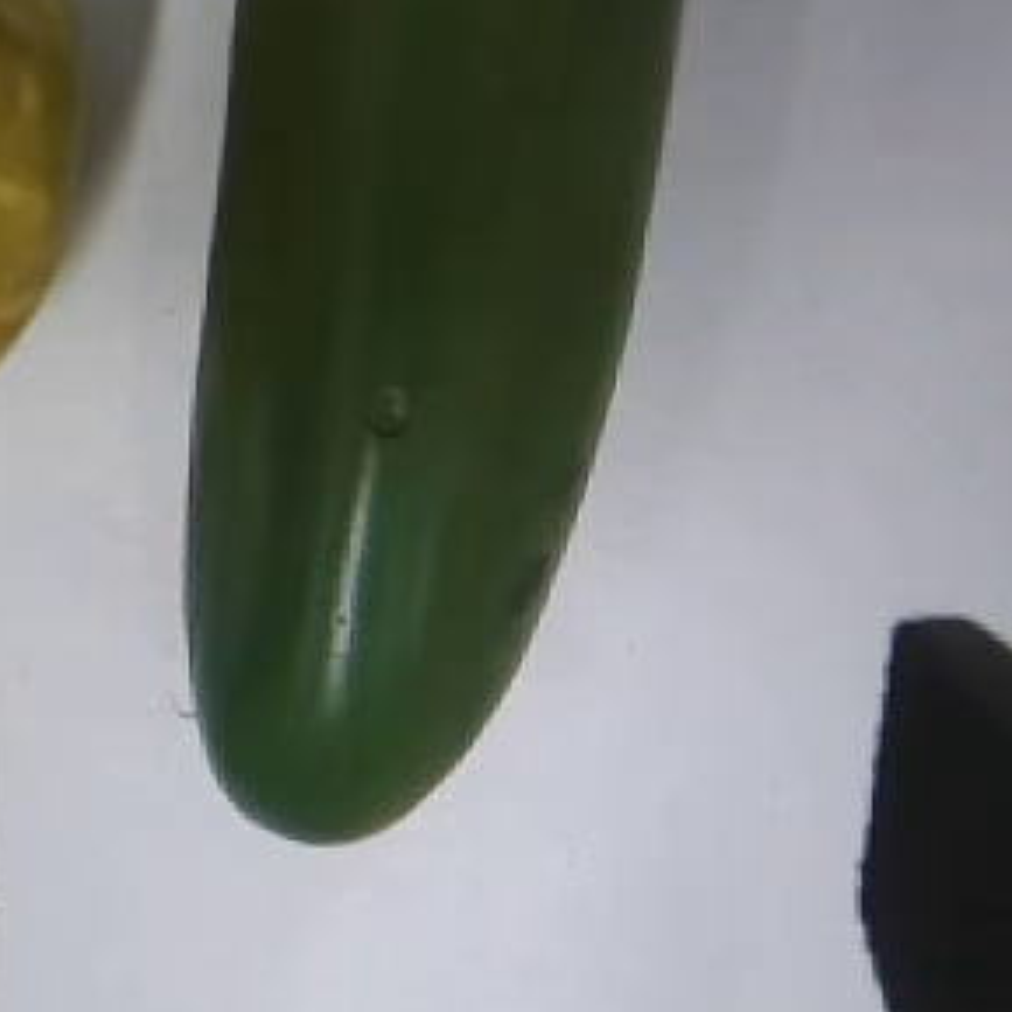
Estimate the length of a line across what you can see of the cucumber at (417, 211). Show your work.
Actual span ≈ 4.7 cm
Edge pixels: (219, 190), (644, 235)
Apparent span = √((644 − 219)² + (235 − 190)²) = 427 px
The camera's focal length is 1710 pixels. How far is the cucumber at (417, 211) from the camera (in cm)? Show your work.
Depth = focal length × actual span / apparent span = 1710 × 4.7 / 427 = 18.8 cm
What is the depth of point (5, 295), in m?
0.187
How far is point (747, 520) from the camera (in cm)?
21.5
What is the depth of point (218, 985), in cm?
23.3
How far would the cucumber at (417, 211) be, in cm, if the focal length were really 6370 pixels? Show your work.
Depth = focal length × actual span / apparent span = 6370 × 4.7 / 427 = 70.1 cm
